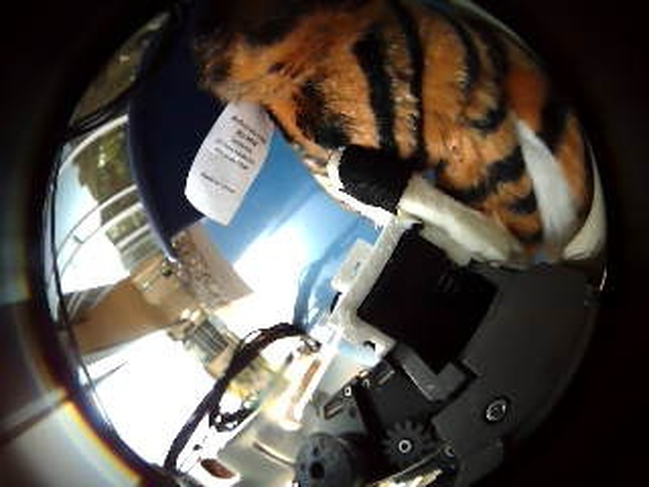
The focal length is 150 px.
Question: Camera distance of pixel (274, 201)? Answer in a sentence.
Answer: Pixel (274, 201) sits 14.1 cm from the camera.

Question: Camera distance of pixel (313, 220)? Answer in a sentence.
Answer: Pixel (313, 220) sits 13.1 cm from the camera.

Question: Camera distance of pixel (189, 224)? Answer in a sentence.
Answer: Pixel (189, 224) sits 12.1 cm from the camera.

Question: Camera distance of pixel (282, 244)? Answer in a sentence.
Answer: Pixel (282, 244) sits 17.1 cm from the camera.

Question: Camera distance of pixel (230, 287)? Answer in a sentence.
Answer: Pixel (230, 287) sits 275.9 cm from the camera.

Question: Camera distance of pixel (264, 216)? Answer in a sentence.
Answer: Pixel (264, 216) sits 16.0 cm from the camera.

